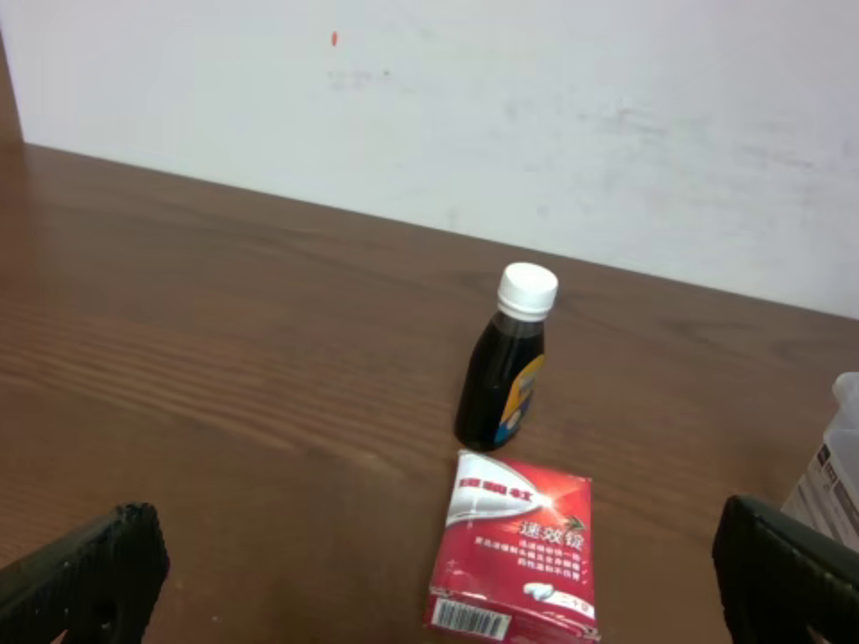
If we only count the gripper's forward direction, how far is the red box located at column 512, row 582 from the fingertips?
[1] 426 mm
[2] 46 mm
[3] 203 mm
[4] 96 mm
Answer: [4]
Tell me how to nudge the arm so it's aiming right at the red box.
[1] 36 mm left / 128 mm up
[2] 36 mm right / 128 mm down
[3] 36 mm left / 128 mm down
[4] 36 mm right / 128 mm up
Answer: [2]
Looking at the image, is the dark bottle situated on the gripper's left or right?
[1] left
[2] right
Answer: [2]
If we only count the gripper's forward direction, how far is the dark bottle from the fingertips?
[1] 209 mm
[2] 126 mm
Answer: [1]
